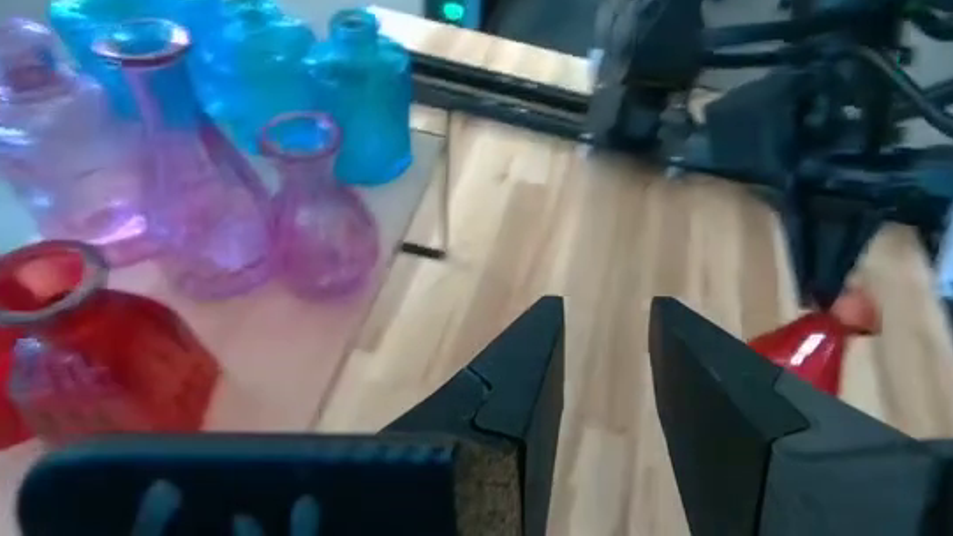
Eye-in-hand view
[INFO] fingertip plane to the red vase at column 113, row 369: 9 centimeters
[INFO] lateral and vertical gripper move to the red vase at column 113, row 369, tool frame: left 18 centimeters, then down 7 centimeters
